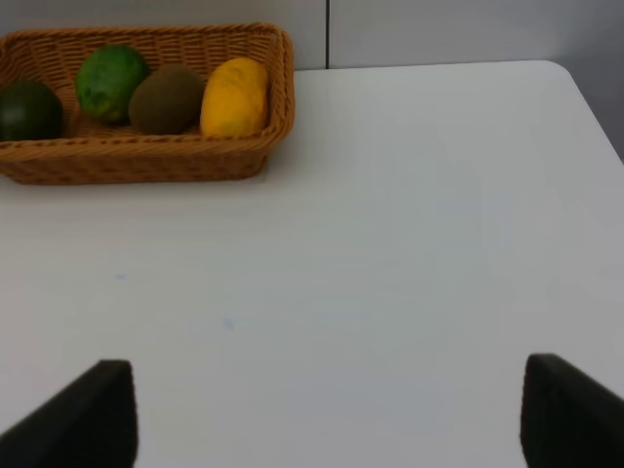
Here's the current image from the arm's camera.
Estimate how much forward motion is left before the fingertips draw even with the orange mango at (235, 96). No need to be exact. 43cm
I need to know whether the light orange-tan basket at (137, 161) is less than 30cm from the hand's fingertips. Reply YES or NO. NO
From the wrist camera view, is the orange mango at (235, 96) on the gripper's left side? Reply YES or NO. YES
